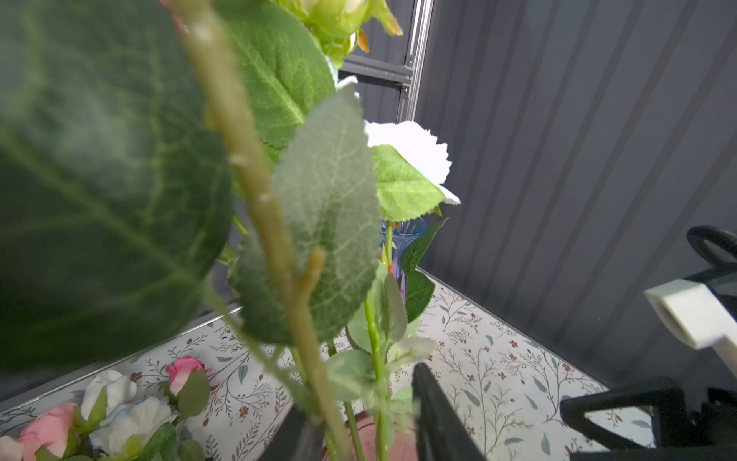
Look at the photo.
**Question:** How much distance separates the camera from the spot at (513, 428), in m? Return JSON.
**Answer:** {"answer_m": 0.40}

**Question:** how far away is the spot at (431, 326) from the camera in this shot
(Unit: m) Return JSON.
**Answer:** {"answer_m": 0.56}

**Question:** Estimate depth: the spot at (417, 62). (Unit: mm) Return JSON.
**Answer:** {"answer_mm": 645}

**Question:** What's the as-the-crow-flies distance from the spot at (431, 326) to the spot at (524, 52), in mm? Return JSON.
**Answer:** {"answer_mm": 544}

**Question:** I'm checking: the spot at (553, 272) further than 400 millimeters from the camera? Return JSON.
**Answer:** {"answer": true}

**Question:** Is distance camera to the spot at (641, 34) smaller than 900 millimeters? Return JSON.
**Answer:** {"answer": true}

